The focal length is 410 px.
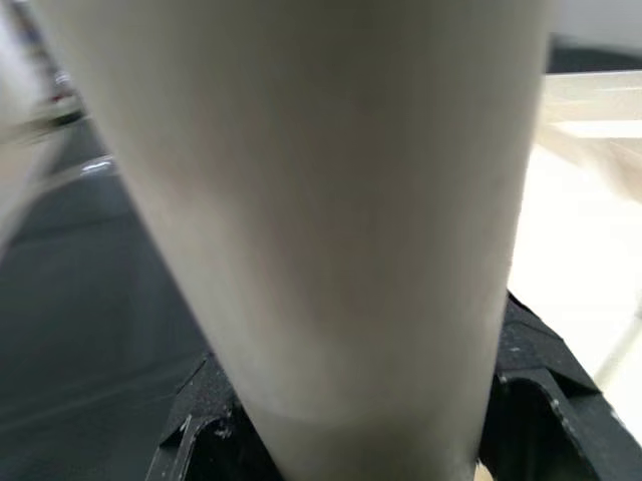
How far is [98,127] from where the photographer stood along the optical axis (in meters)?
0.047

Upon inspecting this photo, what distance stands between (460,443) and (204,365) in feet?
0.147

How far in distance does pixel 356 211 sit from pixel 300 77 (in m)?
0.015

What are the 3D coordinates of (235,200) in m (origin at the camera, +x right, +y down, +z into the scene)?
(-0.010, -0.004, 0.044)

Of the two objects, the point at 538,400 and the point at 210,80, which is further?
the point at 538,400

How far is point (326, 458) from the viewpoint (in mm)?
59

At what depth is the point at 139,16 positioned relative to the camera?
0.036 m

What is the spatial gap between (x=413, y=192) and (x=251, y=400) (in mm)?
38

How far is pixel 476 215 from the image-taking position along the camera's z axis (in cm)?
4.9

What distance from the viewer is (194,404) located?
6.3 centimetres

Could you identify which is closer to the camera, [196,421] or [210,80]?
[210,80]

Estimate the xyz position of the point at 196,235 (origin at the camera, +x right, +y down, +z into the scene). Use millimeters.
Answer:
(-15, 0, 48)

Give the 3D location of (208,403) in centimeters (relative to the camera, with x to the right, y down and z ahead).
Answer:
(-1.8, 2.5, 6.1)

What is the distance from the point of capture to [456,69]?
4.0 centimetres

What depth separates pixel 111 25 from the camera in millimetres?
38

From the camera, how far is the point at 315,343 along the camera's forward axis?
5.3 cm

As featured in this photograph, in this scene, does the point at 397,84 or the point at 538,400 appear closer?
the point at 397,84

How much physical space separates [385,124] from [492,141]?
0.013 m

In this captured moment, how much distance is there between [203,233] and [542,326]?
0.192ft

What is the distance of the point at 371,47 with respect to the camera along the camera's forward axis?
0.036 meters

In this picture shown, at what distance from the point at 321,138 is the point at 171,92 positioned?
0.015 meters
